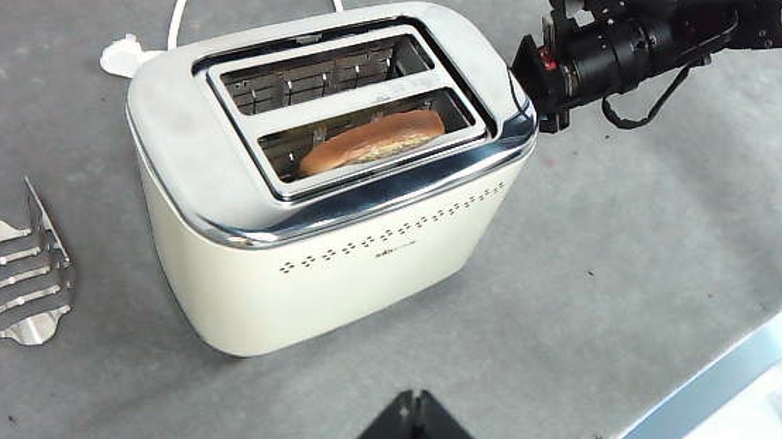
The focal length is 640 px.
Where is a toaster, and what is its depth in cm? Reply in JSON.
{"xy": [277, 253], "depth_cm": 34.8}
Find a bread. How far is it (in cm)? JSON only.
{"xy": [398, 131], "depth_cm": 38.3}
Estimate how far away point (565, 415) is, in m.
0.528
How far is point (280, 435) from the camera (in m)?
0.468
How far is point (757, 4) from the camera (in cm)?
44.3
